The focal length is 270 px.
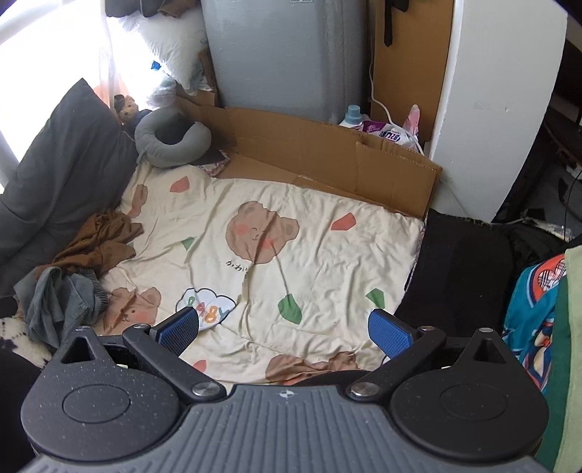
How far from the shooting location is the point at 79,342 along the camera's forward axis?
0.07 meters

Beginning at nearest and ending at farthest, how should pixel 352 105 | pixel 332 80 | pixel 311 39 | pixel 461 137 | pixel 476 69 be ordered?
pixel 476 69, pixel 461 137, pixel 311 39, pixel 332 80, pixel 352 105

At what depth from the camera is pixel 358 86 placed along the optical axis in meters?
0.80

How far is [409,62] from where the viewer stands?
0.67m

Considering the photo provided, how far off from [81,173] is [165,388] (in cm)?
99.3

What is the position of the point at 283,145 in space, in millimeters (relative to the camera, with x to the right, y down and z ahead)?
(-19, -347, 881)

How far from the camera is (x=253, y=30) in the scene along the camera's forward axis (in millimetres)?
611

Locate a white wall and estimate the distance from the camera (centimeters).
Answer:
(491, 109), 41.3 centimeters

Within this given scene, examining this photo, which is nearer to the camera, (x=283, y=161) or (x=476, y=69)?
(x=476, y=69)

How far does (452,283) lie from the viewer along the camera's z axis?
0.52m

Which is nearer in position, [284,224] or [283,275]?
[283,275]

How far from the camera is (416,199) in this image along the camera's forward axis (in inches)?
27.58

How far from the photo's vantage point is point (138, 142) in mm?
825

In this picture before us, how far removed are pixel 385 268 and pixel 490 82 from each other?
0.53 m

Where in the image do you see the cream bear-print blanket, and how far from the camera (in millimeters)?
(309,254), 716 millimeters

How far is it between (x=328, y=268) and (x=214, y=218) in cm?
38.5

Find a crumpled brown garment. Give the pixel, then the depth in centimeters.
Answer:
(102, 240), 74.2 centimeters

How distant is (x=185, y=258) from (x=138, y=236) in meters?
0.21

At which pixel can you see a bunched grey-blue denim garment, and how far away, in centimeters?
[62,298], 55.3 centimeters

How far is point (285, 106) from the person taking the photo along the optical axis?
2.619 feet

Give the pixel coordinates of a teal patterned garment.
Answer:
[538,316]

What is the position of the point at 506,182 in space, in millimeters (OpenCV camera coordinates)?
(558, -165, 512)
